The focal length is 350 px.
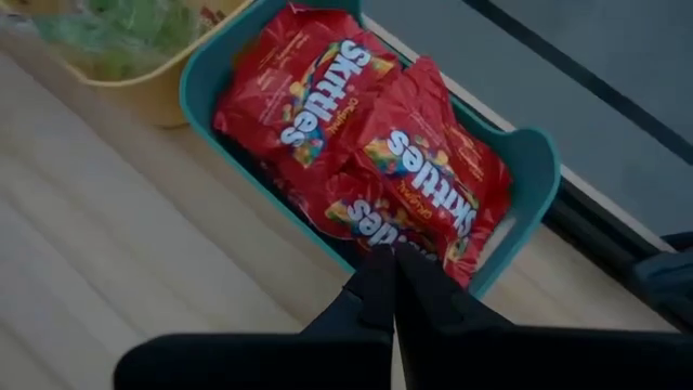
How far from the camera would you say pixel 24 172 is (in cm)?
19.1

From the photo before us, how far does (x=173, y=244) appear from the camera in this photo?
0.612 ft

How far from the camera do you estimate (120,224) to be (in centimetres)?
18.7

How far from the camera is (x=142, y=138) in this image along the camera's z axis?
20.1 centimetres

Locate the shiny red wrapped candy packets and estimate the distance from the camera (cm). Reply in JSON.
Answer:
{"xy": [368, 142], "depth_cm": 13.8}

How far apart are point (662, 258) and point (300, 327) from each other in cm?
18.8

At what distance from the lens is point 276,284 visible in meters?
0.185

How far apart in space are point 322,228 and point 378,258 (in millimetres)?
65

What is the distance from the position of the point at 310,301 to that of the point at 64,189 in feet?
0.483

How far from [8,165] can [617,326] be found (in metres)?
0.345

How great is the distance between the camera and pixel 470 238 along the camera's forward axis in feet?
0.499

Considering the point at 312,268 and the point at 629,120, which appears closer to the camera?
the point at 312,268

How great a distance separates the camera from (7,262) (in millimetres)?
178

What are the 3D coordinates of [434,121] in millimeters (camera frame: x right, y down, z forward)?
(37, -33, 155)

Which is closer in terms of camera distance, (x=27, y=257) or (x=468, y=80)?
(x=27, y=257)

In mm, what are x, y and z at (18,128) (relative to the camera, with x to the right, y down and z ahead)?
(-187, -39, 197)

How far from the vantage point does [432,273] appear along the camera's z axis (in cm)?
8.1

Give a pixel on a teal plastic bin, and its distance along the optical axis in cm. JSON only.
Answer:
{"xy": [531, 163], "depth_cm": 16.2}
